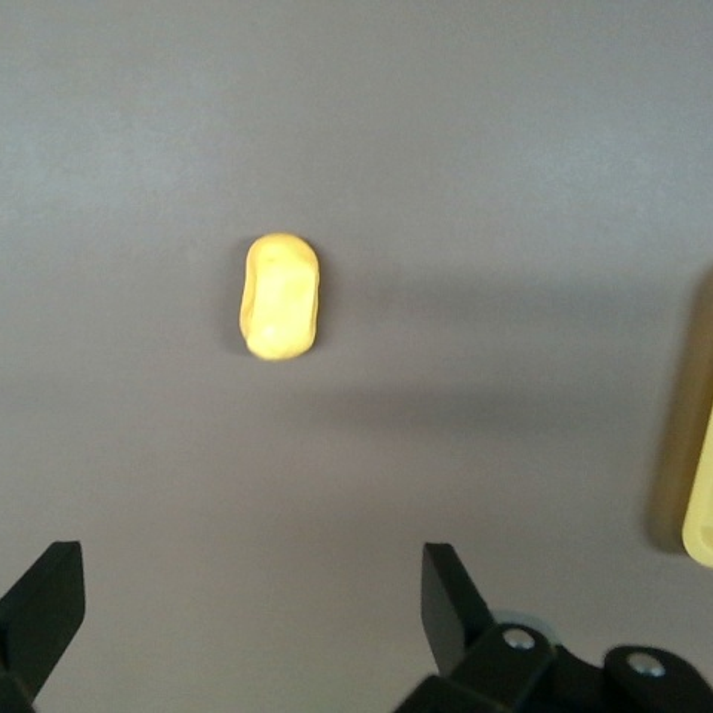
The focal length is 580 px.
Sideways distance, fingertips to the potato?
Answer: right by 0.3 inches
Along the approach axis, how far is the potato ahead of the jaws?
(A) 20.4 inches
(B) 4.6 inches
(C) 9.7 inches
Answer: (C)
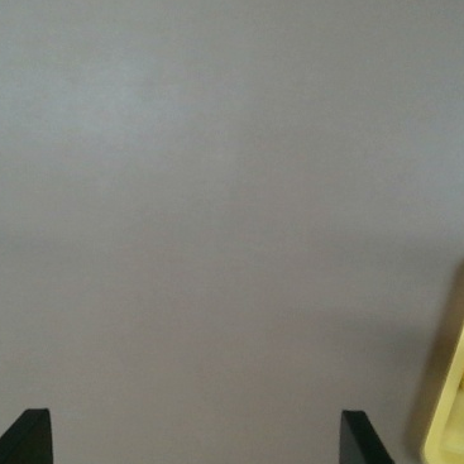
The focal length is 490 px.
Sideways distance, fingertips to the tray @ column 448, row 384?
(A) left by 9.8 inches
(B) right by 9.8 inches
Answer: (B)
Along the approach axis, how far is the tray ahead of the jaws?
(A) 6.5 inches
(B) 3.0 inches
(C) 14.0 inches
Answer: (C)
